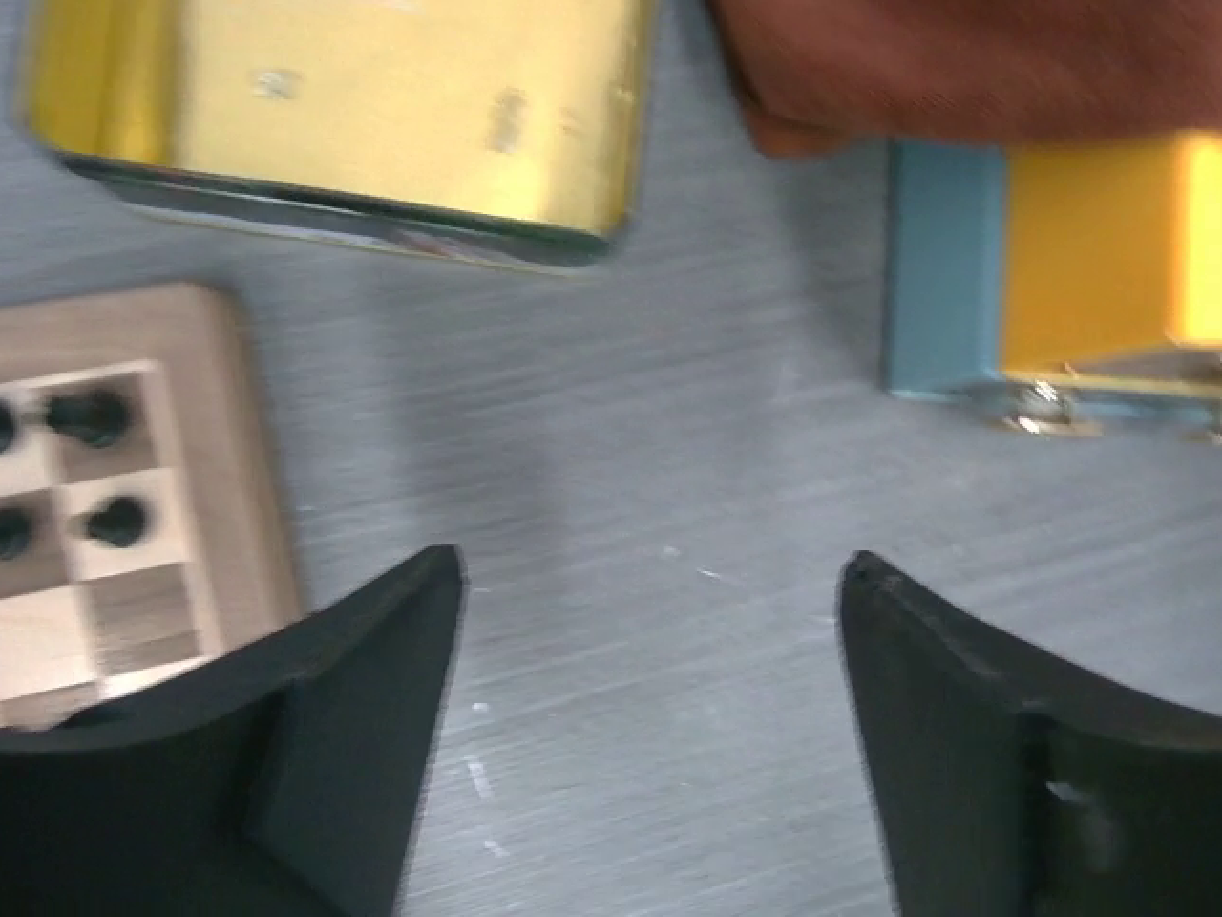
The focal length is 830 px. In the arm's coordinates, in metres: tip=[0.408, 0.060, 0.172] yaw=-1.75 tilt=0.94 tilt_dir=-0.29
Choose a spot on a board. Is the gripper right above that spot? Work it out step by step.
Board: pixel (14, 639)
Going straight down, the gripper lands at: (586, 543)
Error right in the picture ≈ -0.172 m
Error up in the picture ≈ -0.026 m
Picture right, in the arm's axes = (cos(yaw), sin(yaw)) = (cos(-1.75), sin(-1.75)) = (-0.178, -0.984)
Picture up, in the arm's axes = (-sin(yaw), cos(yaw)) = (0.984, -0.178)
Move = error right · picture right + error up · picture up = -0.172 · (-0.178, -0.984) + (-0.026) · (0.984, -0.178) = (0.005, 0.174) m
New position = tip + move = (0.408, 0.060) + (0.005, 0.174) = (0.413, 0.234) m
Length of the move = √(0.005² + 0.174²) = 0.174 m
Lined up (within 0.02 m)? 0.174 ≥ 0.02, so no
